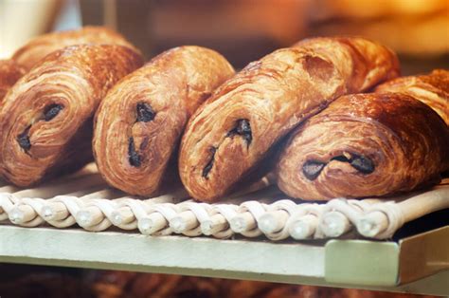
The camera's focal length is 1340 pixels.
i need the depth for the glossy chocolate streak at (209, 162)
About 25.6 inches.
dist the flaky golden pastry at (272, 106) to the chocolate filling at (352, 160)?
About 1.8 inches.
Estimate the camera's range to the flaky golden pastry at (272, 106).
About 25.0 inches.
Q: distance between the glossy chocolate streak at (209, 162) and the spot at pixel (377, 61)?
About 5.7 inches.
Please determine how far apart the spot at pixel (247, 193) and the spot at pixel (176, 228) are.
About 2.3 inches.
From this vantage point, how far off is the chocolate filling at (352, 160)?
About 24.5 inches.
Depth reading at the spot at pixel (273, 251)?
About 24.0 inches.
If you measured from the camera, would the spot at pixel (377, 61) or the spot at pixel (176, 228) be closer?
The spot at pixel (176, 228).
